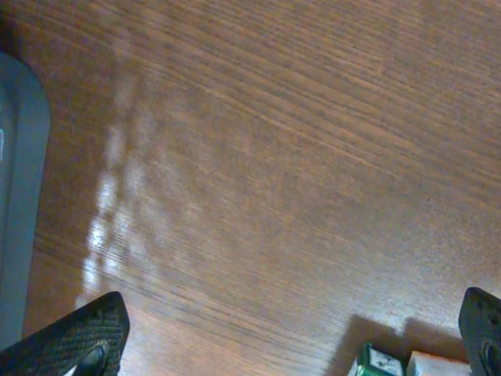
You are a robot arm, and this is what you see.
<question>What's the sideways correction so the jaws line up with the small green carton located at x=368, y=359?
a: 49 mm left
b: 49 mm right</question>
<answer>b: 49 mm right</answer>
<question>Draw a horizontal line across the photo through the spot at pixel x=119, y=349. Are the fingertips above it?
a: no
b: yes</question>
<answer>b: yes</answer>
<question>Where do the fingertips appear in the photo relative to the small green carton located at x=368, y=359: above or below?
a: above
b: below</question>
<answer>a: above</answer>
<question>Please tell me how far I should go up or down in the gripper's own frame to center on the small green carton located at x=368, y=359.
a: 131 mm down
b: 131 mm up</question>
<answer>a: 131 mm down</answer>
